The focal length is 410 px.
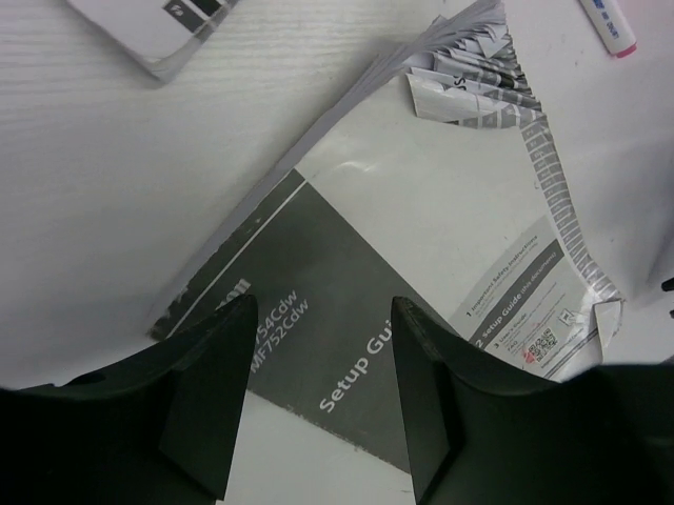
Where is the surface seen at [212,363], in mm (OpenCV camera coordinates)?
(-31, 25, 99)

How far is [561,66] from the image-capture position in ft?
0.75

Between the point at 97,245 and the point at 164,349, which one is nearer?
the point at 164,349

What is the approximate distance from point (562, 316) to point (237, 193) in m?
0.23

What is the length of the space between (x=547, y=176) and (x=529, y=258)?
0.177 feet

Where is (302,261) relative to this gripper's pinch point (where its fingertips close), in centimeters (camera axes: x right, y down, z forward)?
(-1.0, -1.5, 2.8)

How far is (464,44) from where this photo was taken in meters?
0.15

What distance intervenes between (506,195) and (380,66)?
0.320ft

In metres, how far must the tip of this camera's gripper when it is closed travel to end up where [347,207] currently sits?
0.05

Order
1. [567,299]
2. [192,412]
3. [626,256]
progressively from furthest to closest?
[626,256], [567,299], [192,412]

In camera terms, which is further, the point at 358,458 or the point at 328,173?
the point at 358,458

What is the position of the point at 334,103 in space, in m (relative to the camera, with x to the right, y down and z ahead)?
(-0.002, -0.066, 0.175)

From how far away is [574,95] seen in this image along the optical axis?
24.0 cm

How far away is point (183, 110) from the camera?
150 millimetres

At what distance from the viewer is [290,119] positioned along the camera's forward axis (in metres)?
0.17

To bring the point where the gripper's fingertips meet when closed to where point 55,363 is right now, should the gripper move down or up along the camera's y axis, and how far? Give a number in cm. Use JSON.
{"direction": "down", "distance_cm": 2.4}

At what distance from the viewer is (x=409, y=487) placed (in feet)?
0.92

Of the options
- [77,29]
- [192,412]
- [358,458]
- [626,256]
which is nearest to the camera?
[192,412]

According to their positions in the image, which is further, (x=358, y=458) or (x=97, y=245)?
(x=358, y=458)

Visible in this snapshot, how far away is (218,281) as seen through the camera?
6.42 inches

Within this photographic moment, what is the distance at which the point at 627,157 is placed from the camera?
28.1cm

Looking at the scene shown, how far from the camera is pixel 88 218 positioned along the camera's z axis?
0.15 metres

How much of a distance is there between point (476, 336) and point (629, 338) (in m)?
0.21

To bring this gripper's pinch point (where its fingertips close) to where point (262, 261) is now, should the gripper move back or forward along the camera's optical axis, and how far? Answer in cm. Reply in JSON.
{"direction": "forward", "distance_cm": 1.9}

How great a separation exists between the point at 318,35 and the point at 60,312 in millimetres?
146

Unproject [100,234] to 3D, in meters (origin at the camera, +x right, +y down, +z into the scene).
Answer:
(-0.087, -0.009, 0.149)

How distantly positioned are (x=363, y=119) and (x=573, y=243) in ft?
0.56
